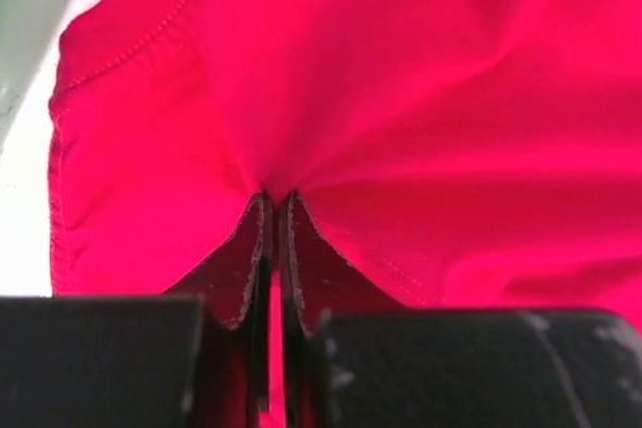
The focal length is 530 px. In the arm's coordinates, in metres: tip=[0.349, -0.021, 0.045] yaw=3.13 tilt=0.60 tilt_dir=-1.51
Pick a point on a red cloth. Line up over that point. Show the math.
Red cloth: pixel (429, 23)
Where the gripper would land: (279, 189)
Error right in the image ≈ 0.041 m
Error up in the image ≈ 0.049 m
Image right, in the arm's axes = (cos(yaw), sin(yaw)) = (cos(3.13), sin(3.13)) = (-1.000, 0.012)
Image up, in the arm's axes = (-sin(yaw), cos(yaw)) = (-0.012, -1.000)
Move = error right × image right + error up × image up = 0.041 × (-1.000, 0.012) + 0.049 × (-0.012, -1.000) = (-0.042, -0.049) m
New position = tip + move = (0.349, -0.021) + (-0.042, -0.049) = (0.307, -0.070) m
Distance to move = √((-0.042)² + (-0.049)²) = 0.065 m
Lined up before moving (within 0.02 m)? 0.065 ≥ 0.02, so no
